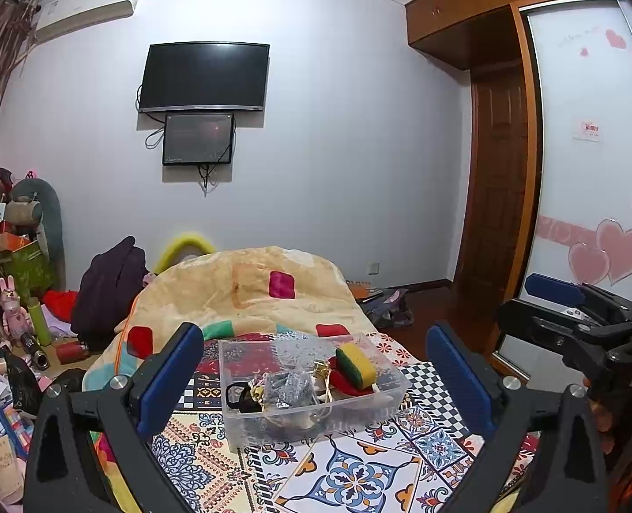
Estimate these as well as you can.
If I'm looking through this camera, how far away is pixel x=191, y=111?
1.22 meters
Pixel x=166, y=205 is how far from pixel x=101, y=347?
0.98 meters
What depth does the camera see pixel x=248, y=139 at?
1.44 meters
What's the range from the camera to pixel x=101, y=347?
0.63 meters
